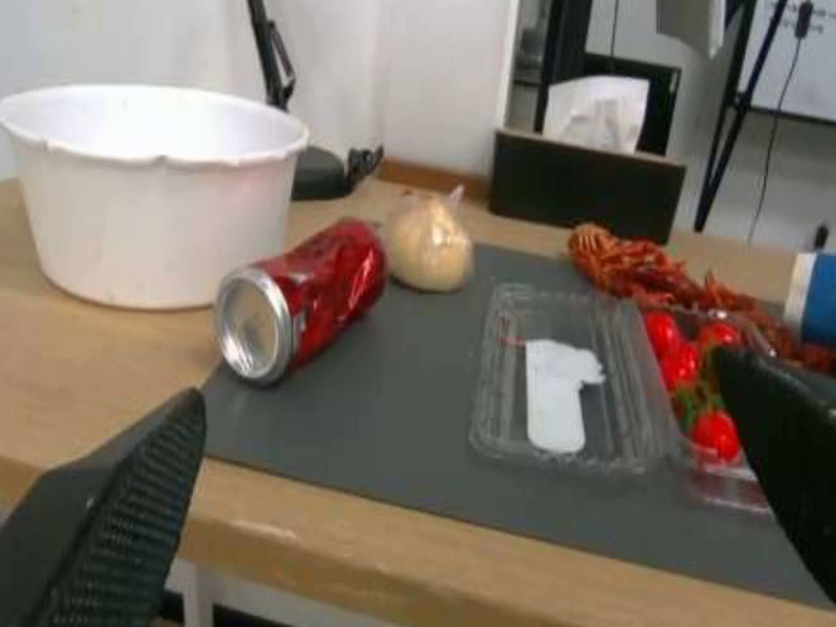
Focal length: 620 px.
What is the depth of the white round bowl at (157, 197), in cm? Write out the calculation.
Physical size: about 18.6 cm
Endpoints: (24, 197), (289, 197)
Size in pixels = 289 - 24 = 265 px
Distance from the camera = focal length * physical size / size in pixels = 620 * 18.6 / 265 = 43.5 cm
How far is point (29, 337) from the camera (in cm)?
40.3
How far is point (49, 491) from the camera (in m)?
0.09
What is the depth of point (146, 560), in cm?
9.3
